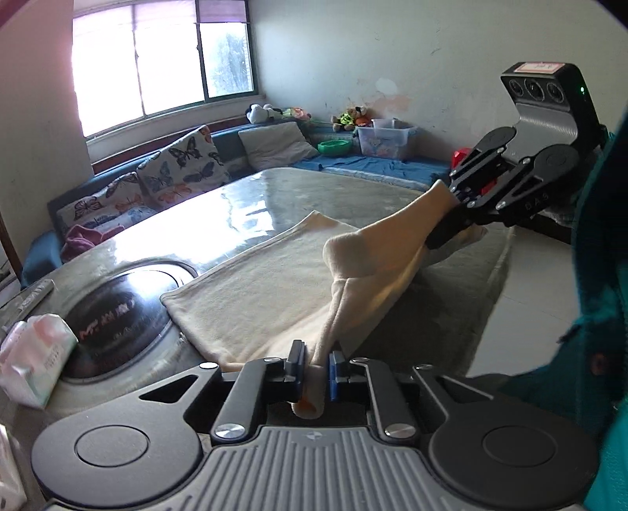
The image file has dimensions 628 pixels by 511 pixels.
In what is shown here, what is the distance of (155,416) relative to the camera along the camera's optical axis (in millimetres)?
59

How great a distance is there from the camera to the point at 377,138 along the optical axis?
79.05 inches

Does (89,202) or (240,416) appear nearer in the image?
(240,416)

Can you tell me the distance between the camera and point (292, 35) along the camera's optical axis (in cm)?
214.4

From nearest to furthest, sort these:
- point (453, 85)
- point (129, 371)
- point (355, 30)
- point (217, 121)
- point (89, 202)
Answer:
1. point (129, 371)
2. point (89, 202)
3. point (453, 85)
4. point (355, 30)
5. point (217, 121)

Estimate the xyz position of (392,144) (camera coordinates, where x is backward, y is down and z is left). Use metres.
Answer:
(-1.949, -0.976, -0.567)

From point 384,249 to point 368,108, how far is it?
2460 mm

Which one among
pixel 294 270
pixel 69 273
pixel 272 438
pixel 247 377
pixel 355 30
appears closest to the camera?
pixel 272 438

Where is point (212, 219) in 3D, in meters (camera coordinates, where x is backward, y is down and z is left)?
(-0.569, -0.116, 0.215)

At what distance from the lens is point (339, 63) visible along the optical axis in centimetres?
206.8

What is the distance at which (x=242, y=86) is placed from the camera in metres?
2.636

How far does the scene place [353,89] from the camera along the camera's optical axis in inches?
84.69

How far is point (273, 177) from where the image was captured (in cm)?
78.5

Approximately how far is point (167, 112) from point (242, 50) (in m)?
1.137

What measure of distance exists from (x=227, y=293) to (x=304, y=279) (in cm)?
9.5

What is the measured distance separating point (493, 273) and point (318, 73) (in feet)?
8.976

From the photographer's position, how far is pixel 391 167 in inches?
70.89

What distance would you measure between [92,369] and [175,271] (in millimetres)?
200

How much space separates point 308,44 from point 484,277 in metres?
2.865

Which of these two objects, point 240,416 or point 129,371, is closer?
point 240,416

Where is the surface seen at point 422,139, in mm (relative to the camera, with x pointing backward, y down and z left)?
(-2001, -1074, -840)

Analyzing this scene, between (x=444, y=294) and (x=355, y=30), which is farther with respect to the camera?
(x=355, y=30)

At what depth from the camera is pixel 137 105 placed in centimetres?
196.2
